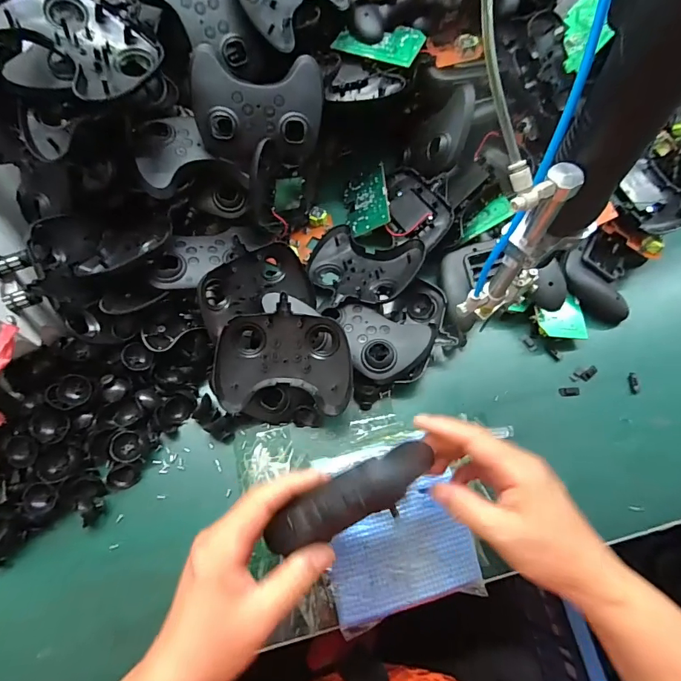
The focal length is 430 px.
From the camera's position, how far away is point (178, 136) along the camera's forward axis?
0.41 metres

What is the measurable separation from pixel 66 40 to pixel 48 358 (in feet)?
0.90

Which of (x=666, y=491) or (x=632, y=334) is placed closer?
(x=666, y=491)

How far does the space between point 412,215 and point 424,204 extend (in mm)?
17

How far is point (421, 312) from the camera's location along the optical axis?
45.2 cm

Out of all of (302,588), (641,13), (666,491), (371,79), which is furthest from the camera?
(371,79)

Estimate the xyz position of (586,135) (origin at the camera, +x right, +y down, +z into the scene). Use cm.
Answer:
(11.3, -9.4, 19.5)

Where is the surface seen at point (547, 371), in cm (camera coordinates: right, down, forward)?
(21.4, 3.2, 44.0)

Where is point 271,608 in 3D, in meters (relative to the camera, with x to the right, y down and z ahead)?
(-0.040, 0.154, 0.246)

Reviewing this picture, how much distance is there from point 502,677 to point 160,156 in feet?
2.09

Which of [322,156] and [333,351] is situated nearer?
[333,351]

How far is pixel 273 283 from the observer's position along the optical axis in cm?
44.1

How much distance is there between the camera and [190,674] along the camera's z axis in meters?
0.23

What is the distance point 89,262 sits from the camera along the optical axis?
392 mm

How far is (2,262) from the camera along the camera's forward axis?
355 mm

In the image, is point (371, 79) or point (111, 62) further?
point (371, 79)

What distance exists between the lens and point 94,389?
1.272 feet

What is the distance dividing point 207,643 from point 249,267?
0.988 feet

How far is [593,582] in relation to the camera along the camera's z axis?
0.26 m

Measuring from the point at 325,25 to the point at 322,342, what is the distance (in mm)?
352

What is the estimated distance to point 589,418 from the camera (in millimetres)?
421

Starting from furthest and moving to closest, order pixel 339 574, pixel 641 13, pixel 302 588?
pixel 339 574, pixel 302 588, pixel 641 13

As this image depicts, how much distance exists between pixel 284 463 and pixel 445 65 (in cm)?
46.2
